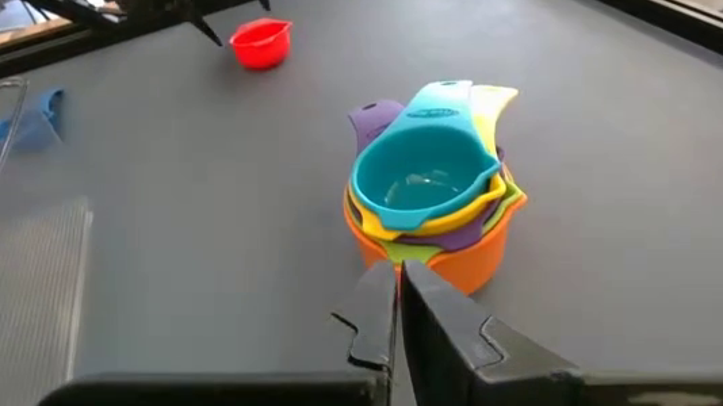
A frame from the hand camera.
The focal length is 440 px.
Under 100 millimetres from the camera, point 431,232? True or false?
False.

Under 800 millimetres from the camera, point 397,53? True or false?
True.

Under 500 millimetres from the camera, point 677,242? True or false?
True.

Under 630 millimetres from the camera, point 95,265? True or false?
True.

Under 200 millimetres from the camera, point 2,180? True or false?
False.

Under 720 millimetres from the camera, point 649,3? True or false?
True.

